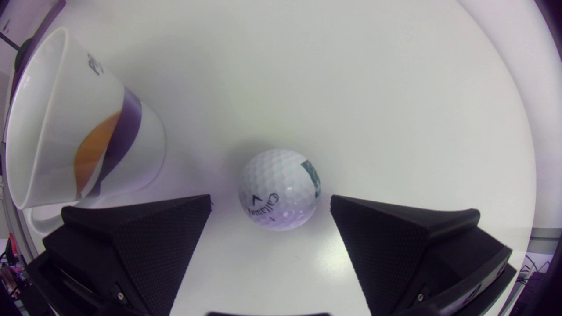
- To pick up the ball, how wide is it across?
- ~4.1 cm
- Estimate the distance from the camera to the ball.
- ~9.2 cm
